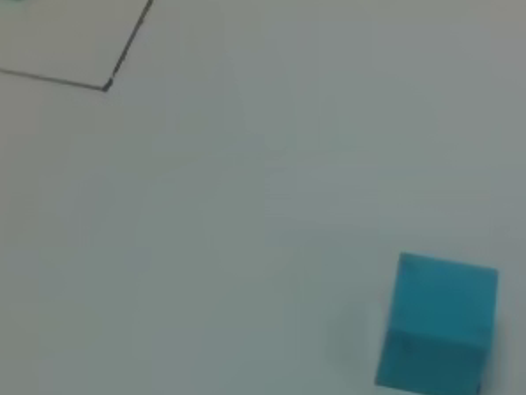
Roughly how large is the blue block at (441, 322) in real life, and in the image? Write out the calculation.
Real size ≈ 5.2 cm
Edge pixels: (427, 393), (453, 262)
Apparent size = sqrt((453 - 427)^2 + (393 - 262)^2) = 134 px
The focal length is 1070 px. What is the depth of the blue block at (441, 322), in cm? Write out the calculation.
Depth = focal length * real size / apparent size = 1070 * 5.2 / 134 = 41.5 cm
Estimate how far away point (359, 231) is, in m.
0.476
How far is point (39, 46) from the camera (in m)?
0.537
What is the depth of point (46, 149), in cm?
49.1
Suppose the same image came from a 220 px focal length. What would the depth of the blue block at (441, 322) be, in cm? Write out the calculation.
Depth = focal length * real size / apparent size = 220 * 5.2 / 134 = 8.5 cm
